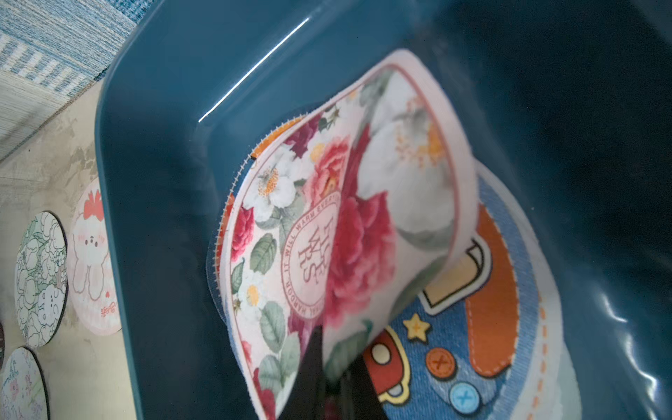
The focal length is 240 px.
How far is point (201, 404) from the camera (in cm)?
14.6
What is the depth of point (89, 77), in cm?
34.8
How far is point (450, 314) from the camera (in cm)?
11.2
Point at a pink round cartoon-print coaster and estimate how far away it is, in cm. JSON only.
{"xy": [89, 266], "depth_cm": 29.7}
